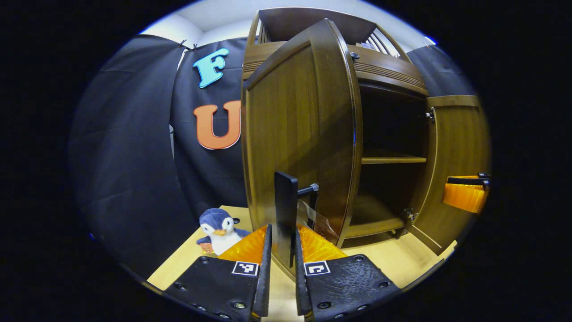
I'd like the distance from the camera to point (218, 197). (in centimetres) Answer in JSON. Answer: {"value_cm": 80.0}
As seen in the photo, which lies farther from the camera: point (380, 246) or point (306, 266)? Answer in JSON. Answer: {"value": "point (380, 246)"}
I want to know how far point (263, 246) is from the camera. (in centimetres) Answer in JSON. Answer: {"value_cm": 9.3}
